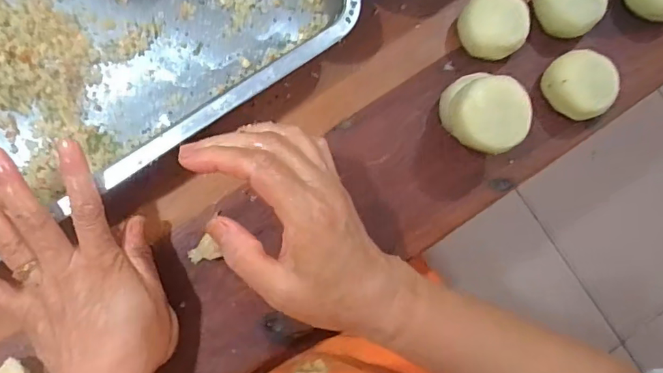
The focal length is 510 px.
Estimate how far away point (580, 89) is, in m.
0.380
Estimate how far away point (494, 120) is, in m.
0.353
